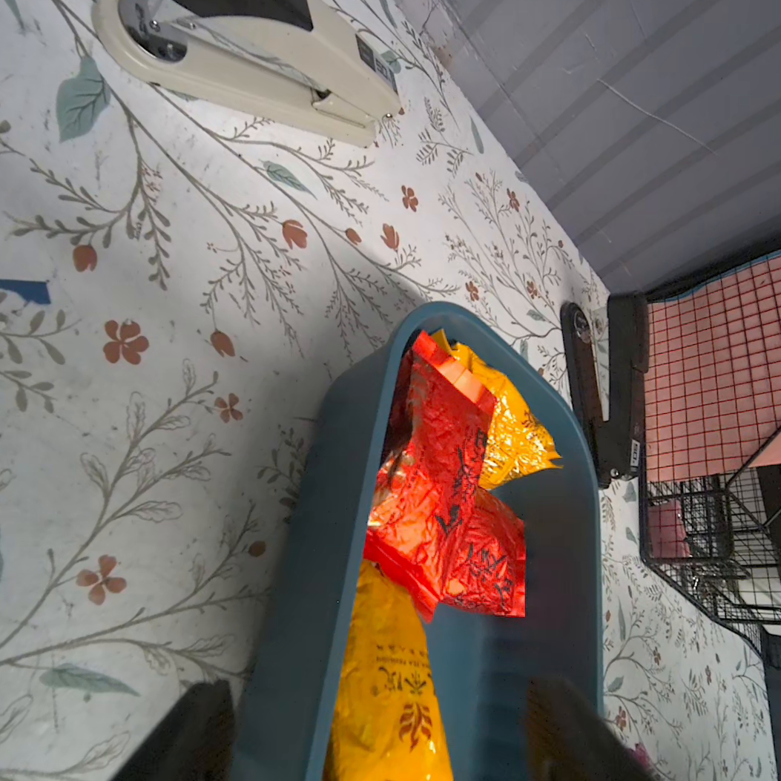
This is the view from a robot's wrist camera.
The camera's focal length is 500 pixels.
The axial distance from the jaws to the yellow tea bag near 385,763 is 3cm.
The gripper's vertical error to the yellow tea bag near 385,763, expressed in its own frame, is 6cm down.
